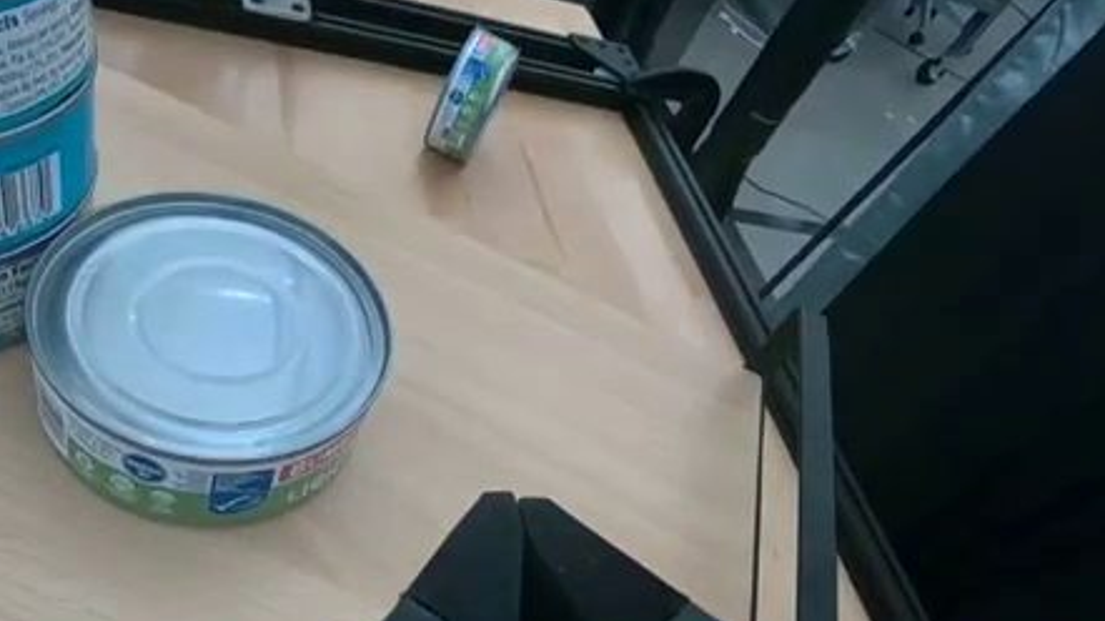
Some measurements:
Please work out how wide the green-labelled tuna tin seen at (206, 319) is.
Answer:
about 3.1in
